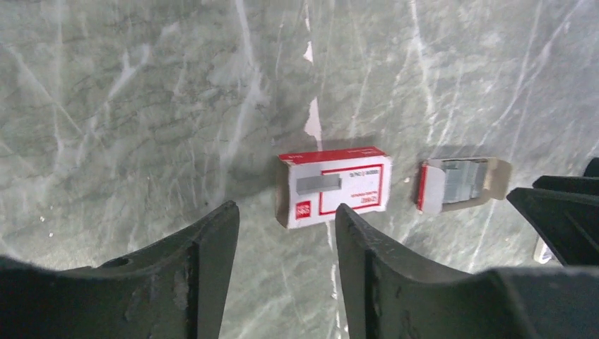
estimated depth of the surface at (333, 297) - 219 mm
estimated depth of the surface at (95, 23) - 118 mm
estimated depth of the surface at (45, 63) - 114 mm
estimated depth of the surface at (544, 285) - 33 mm
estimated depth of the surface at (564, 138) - 315 mm
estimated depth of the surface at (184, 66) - 136 mm
